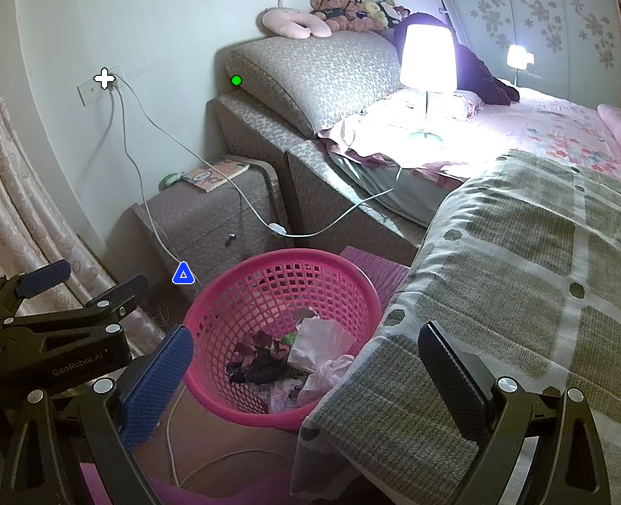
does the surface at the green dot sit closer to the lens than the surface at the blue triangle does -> No.
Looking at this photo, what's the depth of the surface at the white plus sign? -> I'd say 65.5cm.
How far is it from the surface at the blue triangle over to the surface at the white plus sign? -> The distance is about 76.7cm.
